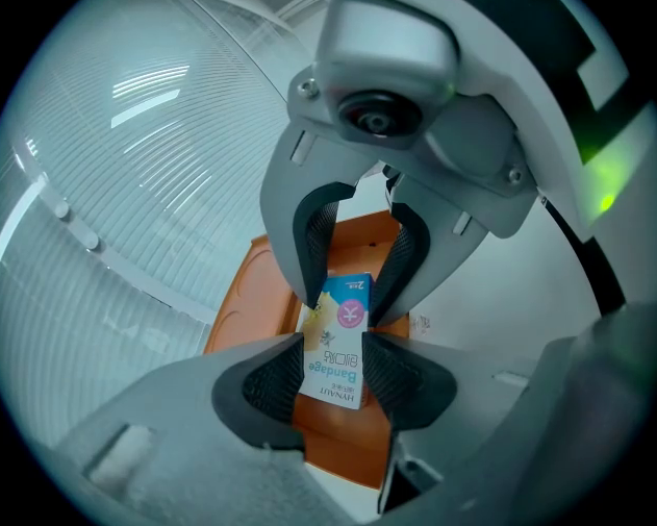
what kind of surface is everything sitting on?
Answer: It looks like a plain white surface.
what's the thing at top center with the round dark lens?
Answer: It's a camera mounted on a grey gripper.
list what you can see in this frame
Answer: Grey gripper jaws with black pads, a camera module, a small blue and white bandage box, an orange tray, and a ribbed translucent panel.
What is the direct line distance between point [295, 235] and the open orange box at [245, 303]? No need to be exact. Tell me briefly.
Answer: Estimated: 0.15 metres.
